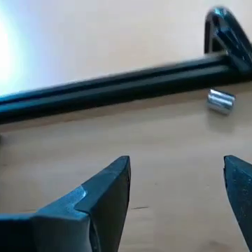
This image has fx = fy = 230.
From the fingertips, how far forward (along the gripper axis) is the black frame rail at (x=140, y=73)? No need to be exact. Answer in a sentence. The approach-axis offset between the TCP and the black frame rail at (x=140, y=73) is 116 mm.
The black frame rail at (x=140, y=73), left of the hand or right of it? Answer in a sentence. Measured against the claw, the black frame rail at (x=140, y=73) lies left.
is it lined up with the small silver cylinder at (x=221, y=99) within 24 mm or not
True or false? false
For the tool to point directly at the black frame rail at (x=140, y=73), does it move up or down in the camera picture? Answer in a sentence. To aim directly at the black frame rail at (x=140, y=73), the end effector must shift, in its own camera frame, up.
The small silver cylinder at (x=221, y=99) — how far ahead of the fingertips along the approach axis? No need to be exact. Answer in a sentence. For the fingertips to be even with the small silver cylinder at (x=221, y=99), the arm must advance 89 mm.
